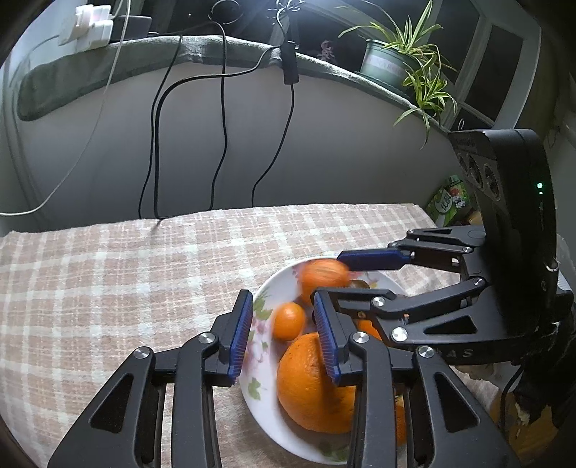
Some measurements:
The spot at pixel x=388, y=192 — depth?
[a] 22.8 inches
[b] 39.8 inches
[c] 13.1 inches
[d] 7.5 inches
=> a
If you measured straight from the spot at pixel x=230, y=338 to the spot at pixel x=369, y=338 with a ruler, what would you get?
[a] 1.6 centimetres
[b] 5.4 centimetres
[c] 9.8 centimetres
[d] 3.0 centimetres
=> b
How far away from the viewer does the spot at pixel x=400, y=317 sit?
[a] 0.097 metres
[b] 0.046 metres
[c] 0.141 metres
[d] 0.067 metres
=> a
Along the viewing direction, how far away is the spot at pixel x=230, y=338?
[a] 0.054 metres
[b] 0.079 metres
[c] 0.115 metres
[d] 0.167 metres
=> b
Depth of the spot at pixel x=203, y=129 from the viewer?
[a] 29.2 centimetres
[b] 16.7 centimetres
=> a
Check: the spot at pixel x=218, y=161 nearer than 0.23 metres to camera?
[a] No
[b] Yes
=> a
